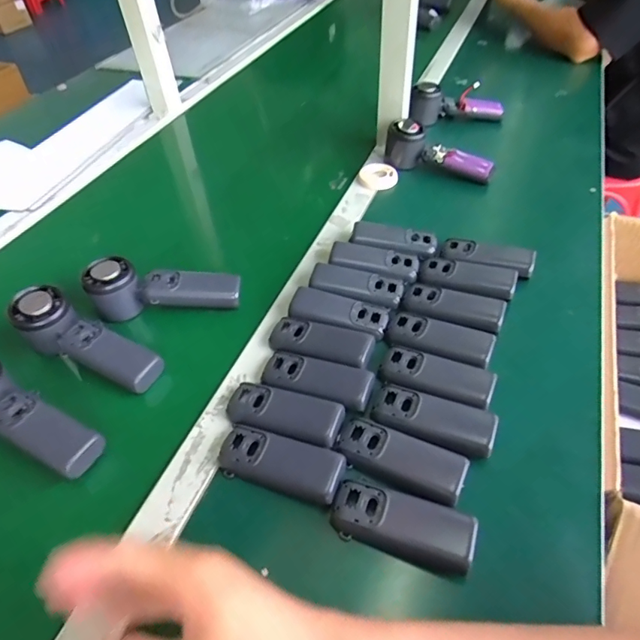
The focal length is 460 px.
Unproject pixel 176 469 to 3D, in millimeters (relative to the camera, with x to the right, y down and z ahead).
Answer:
(-122, 127, 394)

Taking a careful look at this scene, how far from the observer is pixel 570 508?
369 mm

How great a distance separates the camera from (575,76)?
939 mm

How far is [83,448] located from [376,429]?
0.248 metres

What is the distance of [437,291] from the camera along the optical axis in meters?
0.499

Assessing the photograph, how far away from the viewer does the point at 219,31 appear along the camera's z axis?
1127 mm

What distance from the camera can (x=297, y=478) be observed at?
0.369m

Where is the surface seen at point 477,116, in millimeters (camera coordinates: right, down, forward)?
(262, -340, 769)

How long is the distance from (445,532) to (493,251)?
0.337 metres

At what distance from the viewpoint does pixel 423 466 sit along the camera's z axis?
37.4 cm

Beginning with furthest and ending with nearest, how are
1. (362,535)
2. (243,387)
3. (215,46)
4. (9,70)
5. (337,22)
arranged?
(9,70), (337,22), (215,46), (243,387), (362,535)

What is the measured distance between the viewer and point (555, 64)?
94.7 centimetres

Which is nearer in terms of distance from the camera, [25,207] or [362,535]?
[362,535]

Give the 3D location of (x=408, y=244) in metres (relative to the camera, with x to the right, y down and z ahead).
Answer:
(0.108, -0.092, 0.564)

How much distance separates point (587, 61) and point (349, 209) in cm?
66.6

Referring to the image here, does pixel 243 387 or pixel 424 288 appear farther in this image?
pixel 424 288

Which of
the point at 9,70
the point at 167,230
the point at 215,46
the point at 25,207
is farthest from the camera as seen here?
the point at 9,70

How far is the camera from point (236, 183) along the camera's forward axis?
32.76 inches

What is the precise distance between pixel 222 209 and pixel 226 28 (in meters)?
0.553

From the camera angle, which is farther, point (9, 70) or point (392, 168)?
point (9, 70)

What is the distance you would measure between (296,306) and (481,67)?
806 millimetres

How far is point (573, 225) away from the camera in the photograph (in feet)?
2.199

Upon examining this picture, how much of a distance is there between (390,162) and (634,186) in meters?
0.834
